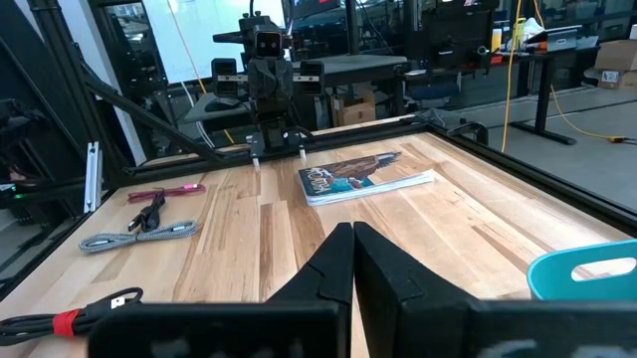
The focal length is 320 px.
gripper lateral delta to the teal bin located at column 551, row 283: right: 15.8 centimeters
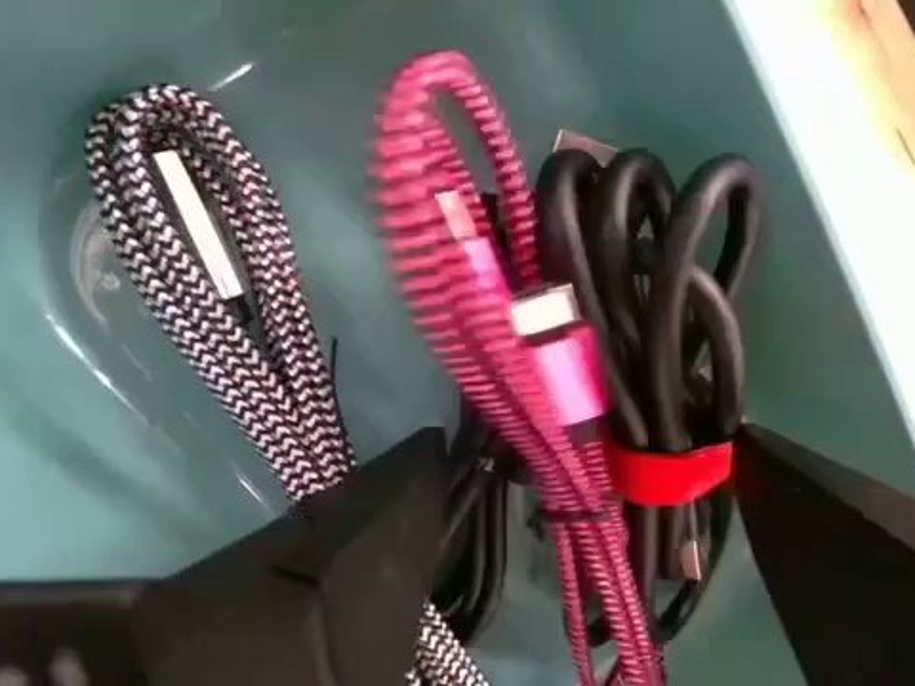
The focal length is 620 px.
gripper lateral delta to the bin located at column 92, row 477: left: 10.5 centimeters
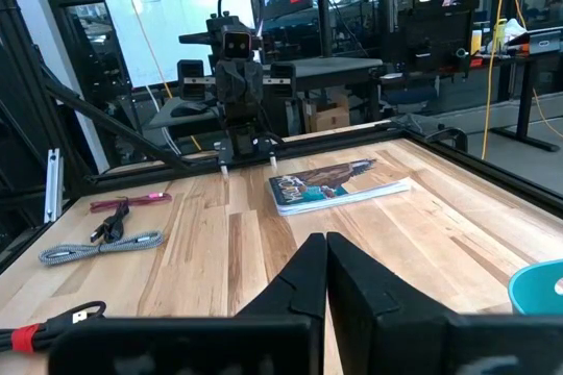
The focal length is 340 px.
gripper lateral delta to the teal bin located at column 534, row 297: right: 15.9 centimeters
